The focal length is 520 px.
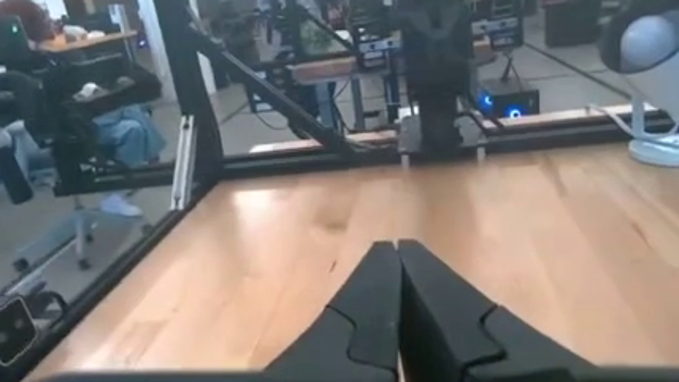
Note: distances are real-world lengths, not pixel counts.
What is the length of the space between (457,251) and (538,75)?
355.9 centimetres

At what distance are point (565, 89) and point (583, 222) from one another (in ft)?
10.183

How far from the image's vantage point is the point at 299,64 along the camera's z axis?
2.063m

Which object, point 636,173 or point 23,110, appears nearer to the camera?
point 636,173

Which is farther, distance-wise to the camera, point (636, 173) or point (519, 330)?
point (636, 173)

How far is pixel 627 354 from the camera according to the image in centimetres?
32.9

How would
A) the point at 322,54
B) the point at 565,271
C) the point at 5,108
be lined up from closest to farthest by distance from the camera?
the point at 565,271 < the point at 5,108 < the point at 322,54

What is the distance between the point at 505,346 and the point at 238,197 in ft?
2.237

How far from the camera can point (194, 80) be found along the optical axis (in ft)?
2.470

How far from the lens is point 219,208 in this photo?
2.283 ft

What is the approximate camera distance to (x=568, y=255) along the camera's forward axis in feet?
1.480

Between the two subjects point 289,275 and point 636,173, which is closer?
point 289,275

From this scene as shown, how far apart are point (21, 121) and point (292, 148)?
15.74 inches

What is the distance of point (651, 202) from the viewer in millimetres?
519

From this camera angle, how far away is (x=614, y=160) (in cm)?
63.7

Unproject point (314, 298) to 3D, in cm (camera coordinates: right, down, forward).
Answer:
(-2.1, 9.4, 44.7)

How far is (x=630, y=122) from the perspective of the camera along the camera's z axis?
0.711 m

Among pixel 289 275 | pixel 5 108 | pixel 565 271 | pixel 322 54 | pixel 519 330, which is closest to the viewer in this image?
pixel 519 330

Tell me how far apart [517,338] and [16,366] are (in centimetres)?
45.8

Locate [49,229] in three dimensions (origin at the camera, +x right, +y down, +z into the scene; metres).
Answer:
(-1.770, 0.232, 3.137)

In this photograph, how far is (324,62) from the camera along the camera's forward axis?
2039 mm

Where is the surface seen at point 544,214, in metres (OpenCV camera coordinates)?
(0.214, 0.025, 0.529)
